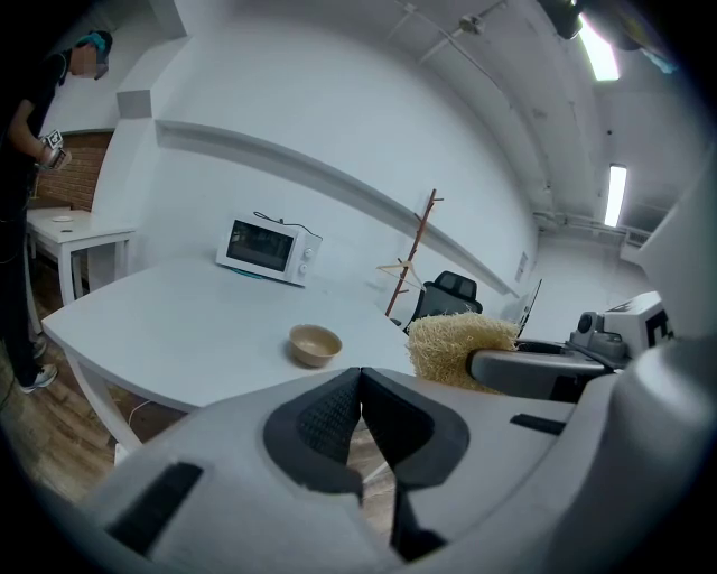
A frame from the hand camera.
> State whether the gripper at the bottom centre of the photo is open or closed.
Closed, with its fingertips together.
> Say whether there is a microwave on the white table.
Yes, there is.
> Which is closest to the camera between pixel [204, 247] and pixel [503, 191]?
Pixel [204, 247].
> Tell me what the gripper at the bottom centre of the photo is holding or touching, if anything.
It isn't holding or touching any object.
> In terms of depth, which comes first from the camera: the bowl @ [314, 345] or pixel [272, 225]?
The bowl @ [314, 345].
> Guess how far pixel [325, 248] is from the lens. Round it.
About 1.25 m.
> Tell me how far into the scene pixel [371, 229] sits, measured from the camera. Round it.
About 1.34 m.
